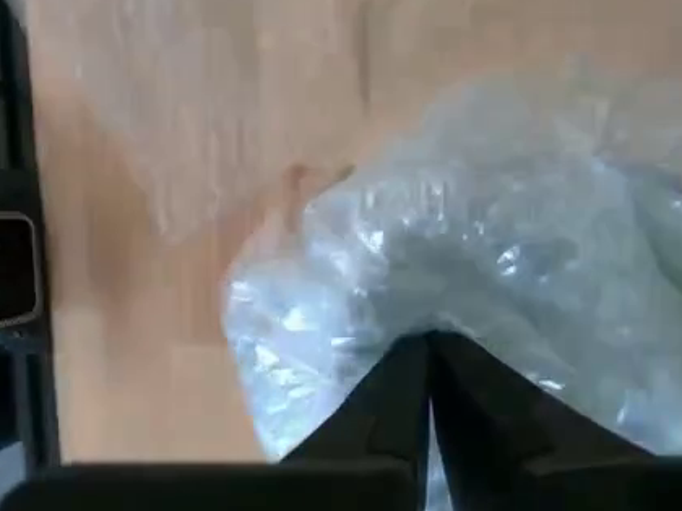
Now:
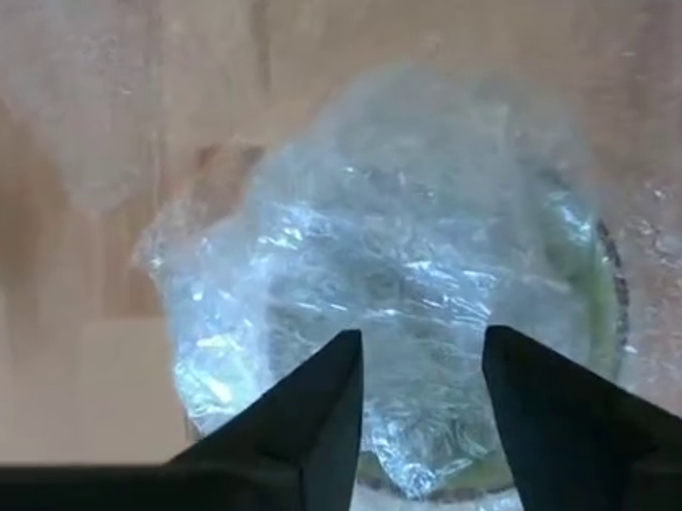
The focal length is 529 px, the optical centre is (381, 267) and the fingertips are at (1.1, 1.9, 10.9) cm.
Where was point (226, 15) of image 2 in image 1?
[319, 29]
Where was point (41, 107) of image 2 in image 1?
[132, 129]
